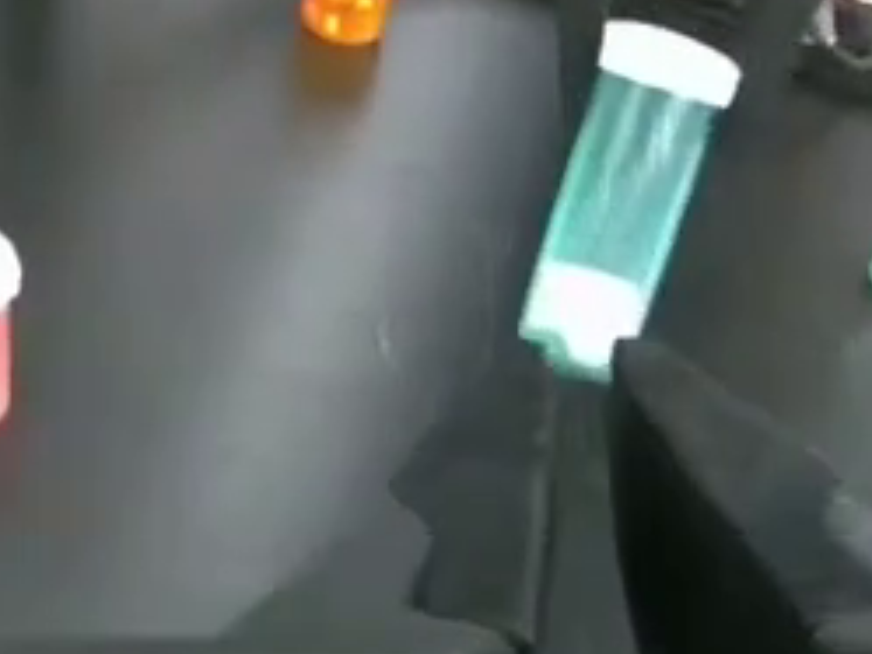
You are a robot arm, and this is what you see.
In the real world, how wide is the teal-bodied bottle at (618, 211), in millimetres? It measures about 22 millimetres.
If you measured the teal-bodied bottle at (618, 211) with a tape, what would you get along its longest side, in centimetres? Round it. That's around 6 centimetres.
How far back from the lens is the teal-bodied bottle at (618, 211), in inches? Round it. That's 8 inches.
